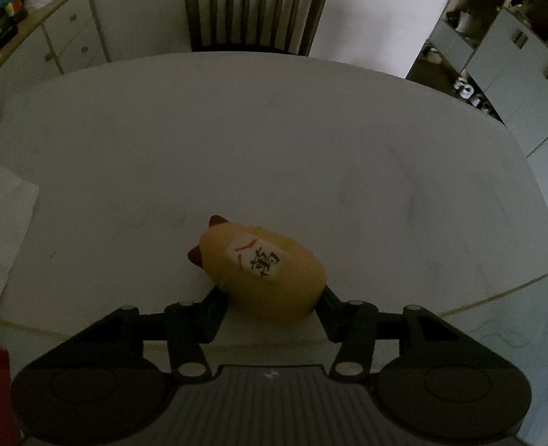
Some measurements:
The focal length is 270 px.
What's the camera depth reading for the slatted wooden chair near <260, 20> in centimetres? 66.4
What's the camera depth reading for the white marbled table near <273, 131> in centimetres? 21.1
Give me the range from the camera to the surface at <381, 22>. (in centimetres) 71.1
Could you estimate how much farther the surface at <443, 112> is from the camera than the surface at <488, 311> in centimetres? 11.7
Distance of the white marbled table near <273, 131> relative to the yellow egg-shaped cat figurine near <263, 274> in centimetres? 14.0
